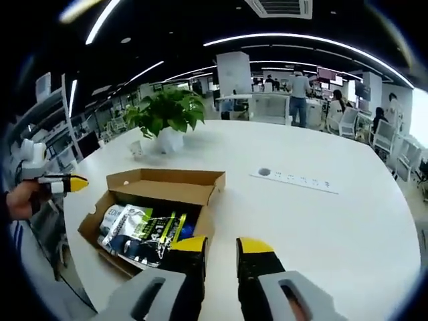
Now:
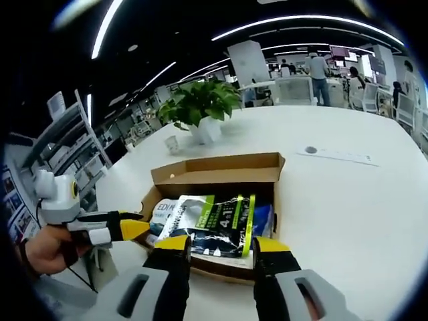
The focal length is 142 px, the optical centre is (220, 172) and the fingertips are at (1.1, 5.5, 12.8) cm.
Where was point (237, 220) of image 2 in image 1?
[165, 235]
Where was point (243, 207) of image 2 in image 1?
[173, 224]
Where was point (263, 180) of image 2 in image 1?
[194, 202]
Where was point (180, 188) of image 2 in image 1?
[128, 197]
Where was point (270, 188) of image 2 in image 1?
[198, 211]
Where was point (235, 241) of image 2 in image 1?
[159, 254]
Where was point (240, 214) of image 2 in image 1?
[169, 230]
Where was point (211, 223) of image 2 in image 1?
[145, 234]
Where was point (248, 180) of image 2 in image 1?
[181, 200]
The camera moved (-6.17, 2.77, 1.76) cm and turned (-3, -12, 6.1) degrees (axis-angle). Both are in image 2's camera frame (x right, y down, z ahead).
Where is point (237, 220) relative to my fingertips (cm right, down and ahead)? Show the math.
Same point in image 1: (165, 235)
Lens distortion: too large to triangulate
Depth by eye ≈ 20.9 cm
Right of the camera ≈ 2.5 cm
Down from the camera ≈ 7.5 cm
From the fingertips = (right, down, depth) - fingertips = (2.5, 7.5, 20.9) - (1.1, 5.5, 12.8) = (1.4, 2.0, 8.1) cm
Between the fingers? no
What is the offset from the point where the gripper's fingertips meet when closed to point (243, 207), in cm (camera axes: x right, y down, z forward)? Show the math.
Same point in image 1: (173, 224)
Lens distortion: too large to triangulate
Depth by eye ≈ 22.8 cm
Right of the camera ≈ 3.8 cm
Down from the camera ≈ 5.9 cm
From the fingertips = (right, down, depth) - fingertips = (3.8, 5.9, 22.8) - (1.1, 5.5, 12.8) = (2.7, 0.4, 10.0) cm
Between the fingers? no
